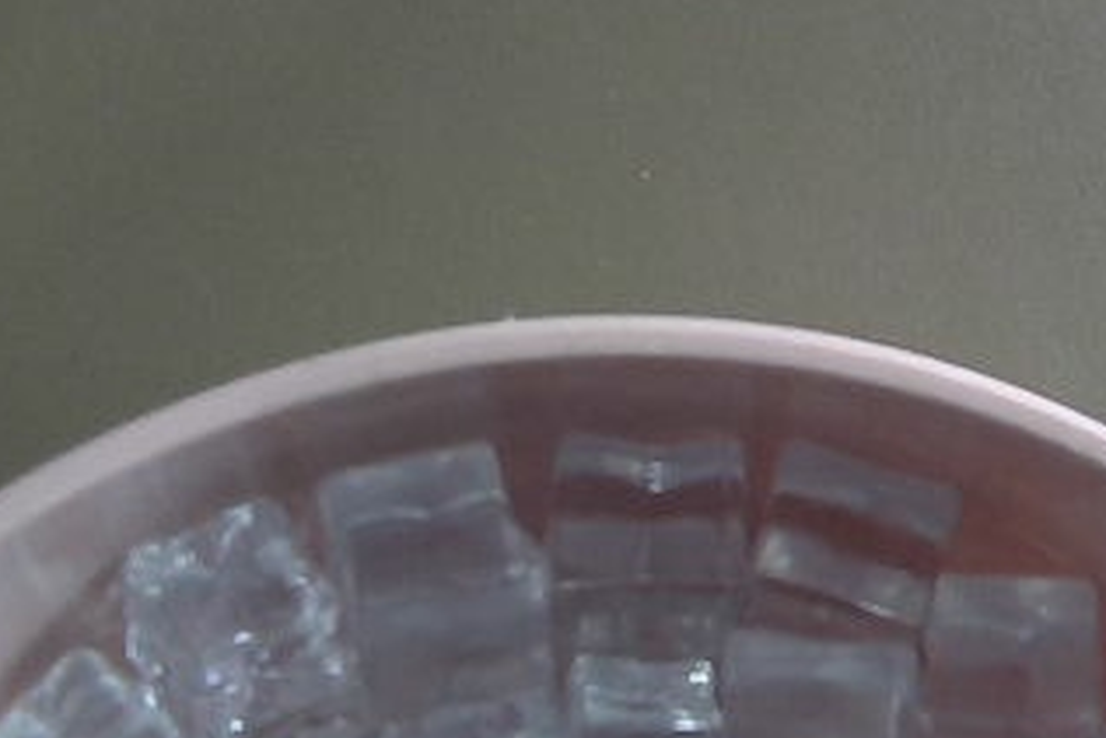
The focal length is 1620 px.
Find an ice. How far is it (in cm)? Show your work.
Position in the image: (229, 613)
Endpoints: (138, 669), (329, 590)
Apparent span = √((329 - 138)² + (669 - 590)²) = 207 px
Actual span ≈ 2.2 cm
Depth = focal length · actual span / apparent span = 1620 · 2.2 / 207 = 17.2 cm
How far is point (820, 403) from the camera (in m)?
0.16
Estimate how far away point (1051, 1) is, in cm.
24.4
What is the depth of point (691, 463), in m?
0.19
